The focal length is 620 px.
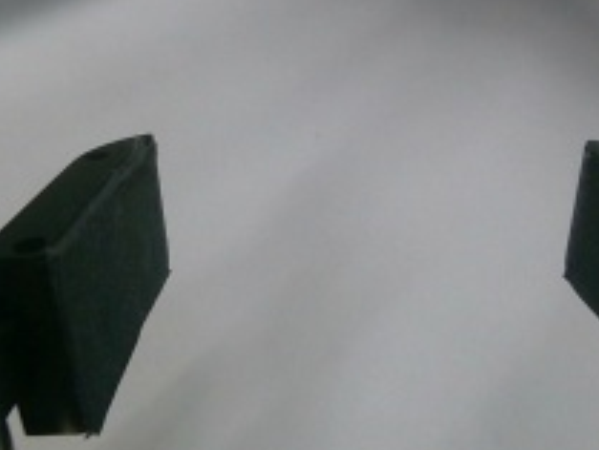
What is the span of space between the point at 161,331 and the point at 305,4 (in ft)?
0.426

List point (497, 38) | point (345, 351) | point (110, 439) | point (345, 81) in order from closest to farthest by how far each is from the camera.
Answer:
point (110, 439)
point (345, 351)
point (345, 81)
point (497, 38)

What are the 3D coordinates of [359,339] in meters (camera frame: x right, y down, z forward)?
(0.016, 0.030, 0.163)

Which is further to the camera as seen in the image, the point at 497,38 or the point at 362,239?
the point at 497,38

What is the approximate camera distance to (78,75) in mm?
185

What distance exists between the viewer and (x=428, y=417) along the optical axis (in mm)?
157

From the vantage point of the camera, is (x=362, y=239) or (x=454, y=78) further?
(x=454, y=78)

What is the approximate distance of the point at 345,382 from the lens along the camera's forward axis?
0.157m

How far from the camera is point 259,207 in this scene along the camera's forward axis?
17.6 cm

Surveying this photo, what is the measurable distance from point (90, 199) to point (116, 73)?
11.6 centimetres

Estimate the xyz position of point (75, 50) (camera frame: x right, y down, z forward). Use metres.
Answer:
(-0.068, -0.053, 0.189)

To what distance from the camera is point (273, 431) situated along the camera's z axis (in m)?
0.148

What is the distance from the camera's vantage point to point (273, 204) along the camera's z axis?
178 mm

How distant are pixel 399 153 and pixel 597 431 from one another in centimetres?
9.7

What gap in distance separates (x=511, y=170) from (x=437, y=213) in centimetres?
3.6

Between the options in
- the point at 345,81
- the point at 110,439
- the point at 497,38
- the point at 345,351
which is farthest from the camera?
the point at 497,38

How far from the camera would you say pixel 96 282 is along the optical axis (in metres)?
0.083

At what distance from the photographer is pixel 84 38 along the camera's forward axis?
192 mm

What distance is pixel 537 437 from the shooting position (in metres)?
0.160

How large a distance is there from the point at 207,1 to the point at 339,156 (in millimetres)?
74

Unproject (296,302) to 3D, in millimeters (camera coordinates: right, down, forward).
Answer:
(-1, 20, 165)

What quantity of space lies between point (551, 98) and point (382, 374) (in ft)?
0.426

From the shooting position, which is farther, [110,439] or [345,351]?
[345,351]
